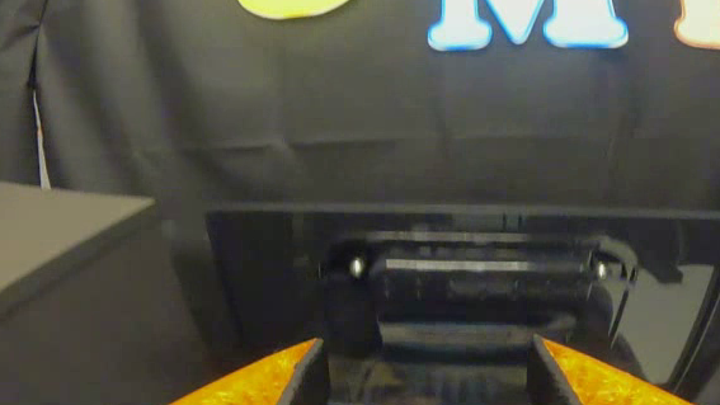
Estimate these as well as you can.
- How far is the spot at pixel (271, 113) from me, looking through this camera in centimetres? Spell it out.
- Seventy-eight centimetres
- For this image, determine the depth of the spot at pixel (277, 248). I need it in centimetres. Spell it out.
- Twenty-six centimetres
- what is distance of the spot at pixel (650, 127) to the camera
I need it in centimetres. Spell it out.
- Sixty centimetres
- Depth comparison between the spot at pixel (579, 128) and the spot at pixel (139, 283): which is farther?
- The spot at pixel (579, 128)
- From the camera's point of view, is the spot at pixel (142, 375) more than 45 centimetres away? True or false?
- False
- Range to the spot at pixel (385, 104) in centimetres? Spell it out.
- Seventy-three centimetres
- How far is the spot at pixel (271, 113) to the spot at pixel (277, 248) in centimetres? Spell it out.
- Fifty-seven centimetres
